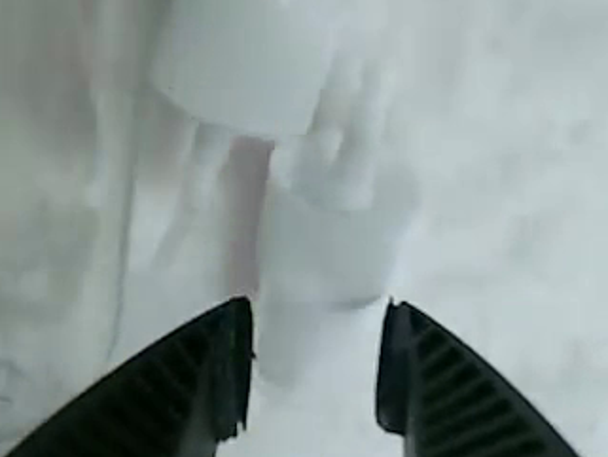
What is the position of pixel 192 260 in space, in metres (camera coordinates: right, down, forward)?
(-0.019, 0.006, 0.148)

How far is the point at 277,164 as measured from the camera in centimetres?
13.5

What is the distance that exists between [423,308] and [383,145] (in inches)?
1.32

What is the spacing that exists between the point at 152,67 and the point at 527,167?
60 mm

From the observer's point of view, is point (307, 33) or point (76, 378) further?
point (76, 378)

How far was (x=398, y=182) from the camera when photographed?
0.448 ft

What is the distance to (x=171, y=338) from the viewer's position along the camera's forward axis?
0.415 ft

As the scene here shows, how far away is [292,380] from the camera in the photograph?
16.1 cm

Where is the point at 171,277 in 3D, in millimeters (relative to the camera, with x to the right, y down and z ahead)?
(-23, 9, 150)

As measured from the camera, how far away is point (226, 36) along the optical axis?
0.377 ft

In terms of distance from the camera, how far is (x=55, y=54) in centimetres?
12.9

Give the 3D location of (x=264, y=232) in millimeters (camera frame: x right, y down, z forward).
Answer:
(-7, 1, 142)

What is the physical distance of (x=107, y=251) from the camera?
147 mm

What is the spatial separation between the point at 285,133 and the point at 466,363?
0.042m

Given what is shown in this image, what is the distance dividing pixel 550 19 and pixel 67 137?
75 millimetres

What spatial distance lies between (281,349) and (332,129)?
45mm

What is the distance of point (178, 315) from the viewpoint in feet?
0.507

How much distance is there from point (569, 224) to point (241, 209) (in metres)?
0.054

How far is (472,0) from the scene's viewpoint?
0.121 metres
